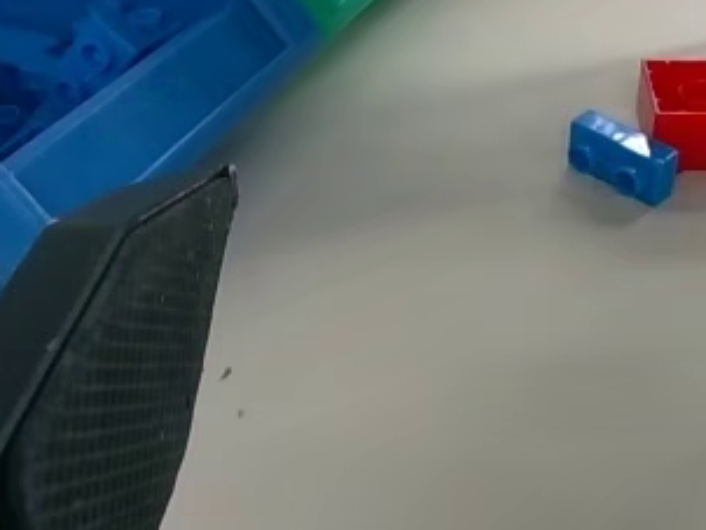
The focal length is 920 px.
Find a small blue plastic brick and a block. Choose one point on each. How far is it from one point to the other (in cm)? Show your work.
Small blue plastic brick: pixel (611, 152), depth ~ 25.0 cm
Block: pixel (700, 108), depth ~ 26.0 cm
Offset across the image ~ 2.9 cm
Depth offset = 26.0 - 25.0 = 1.0 cm
Total distance = sqrt(offset across the image**2 + depth offset**2) = sqrt(2.9**2 + 1.0**2) = 3.1 cm
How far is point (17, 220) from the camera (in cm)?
19.0
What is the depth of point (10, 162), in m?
0.195
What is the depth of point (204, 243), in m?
0.091
